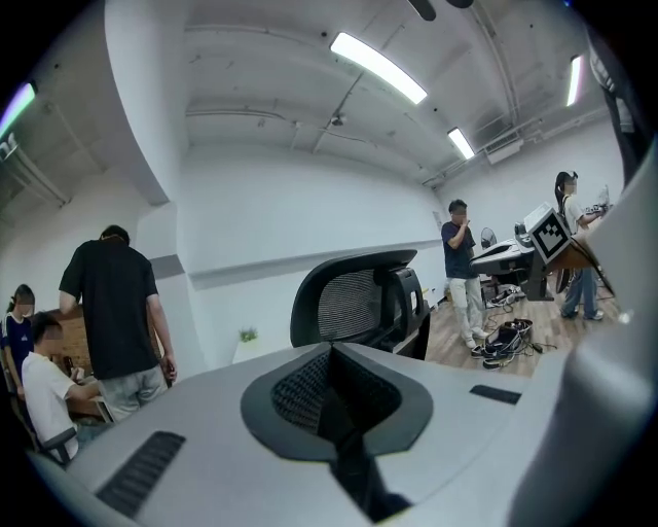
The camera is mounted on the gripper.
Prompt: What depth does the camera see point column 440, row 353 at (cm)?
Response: 144.6

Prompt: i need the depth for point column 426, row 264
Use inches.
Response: 118.8

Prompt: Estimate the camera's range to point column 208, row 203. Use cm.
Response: 132.9

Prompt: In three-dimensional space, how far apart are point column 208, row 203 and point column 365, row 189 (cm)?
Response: 227.6

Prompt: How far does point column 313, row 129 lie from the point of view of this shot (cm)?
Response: 173.3

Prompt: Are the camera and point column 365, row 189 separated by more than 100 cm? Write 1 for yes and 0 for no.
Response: 1

